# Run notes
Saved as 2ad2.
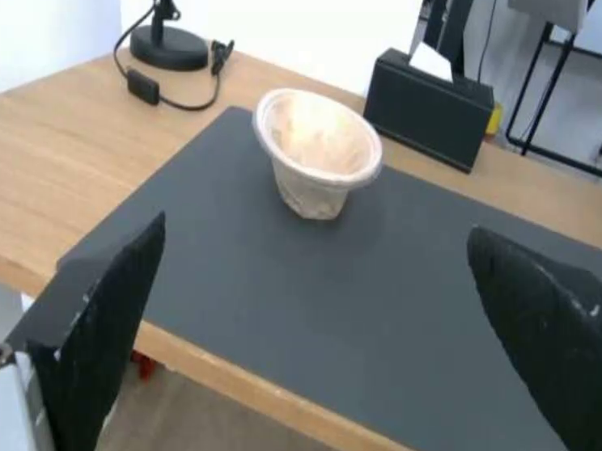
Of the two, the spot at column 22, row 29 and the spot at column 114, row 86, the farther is the spot at column 22, row 29.
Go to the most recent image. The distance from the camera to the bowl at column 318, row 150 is 51.8 centimetres.
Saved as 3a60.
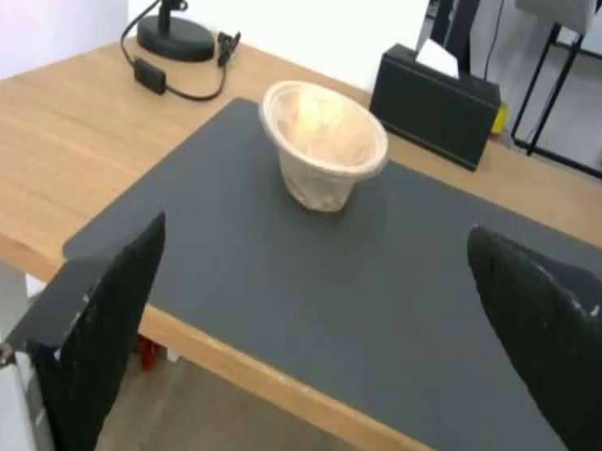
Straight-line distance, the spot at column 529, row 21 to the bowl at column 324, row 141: 265.9 centimetres.
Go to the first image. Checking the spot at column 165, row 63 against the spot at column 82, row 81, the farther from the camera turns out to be the spot at column 165, row 63.
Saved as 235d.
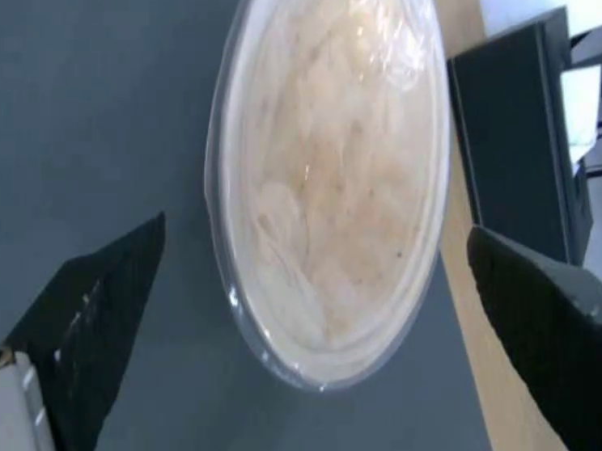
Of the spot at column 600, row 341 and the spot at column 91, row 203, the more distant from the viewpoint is the spot at column 91, row 203.
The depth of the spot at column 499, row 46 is 38.6 centimetres.
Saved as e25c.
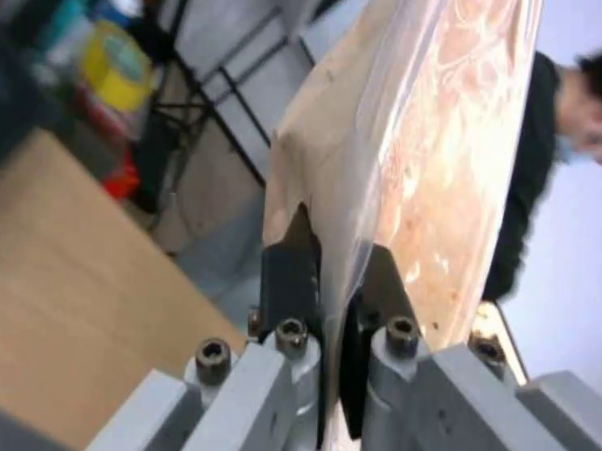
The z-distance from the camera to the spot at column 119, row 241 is 54.4 centimetres.
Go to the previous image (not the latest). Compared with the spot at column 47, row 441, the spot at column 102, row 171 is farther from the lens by 10.0 centimetres.
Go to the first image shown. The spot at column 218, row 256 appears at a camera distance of 38.2 centimetres.
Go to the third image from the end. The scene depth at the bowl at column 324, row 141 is 52.0 centimetres.
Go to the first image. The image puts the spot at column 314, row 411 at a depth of 29.7 centimetres.
